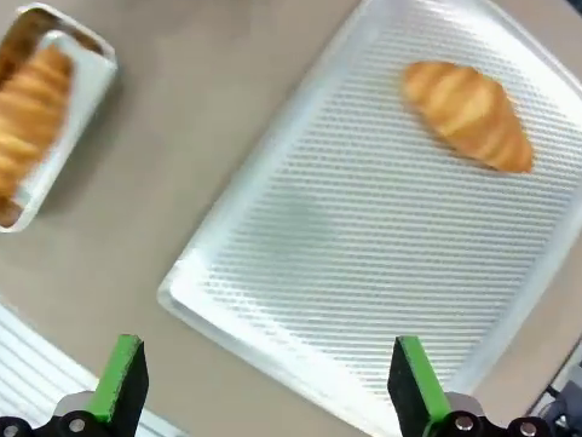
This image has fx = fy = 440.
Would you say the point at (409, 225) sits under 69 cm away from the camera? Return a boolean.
True
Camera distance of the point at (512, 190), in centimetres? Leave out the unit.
38.3
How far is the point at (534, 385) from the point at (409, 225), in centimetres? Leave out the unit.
24.2
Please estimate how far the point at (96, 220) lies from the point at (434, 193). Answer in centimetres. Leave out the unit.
31.1
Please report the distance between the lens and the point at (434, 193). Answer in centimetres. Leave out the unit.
38.2
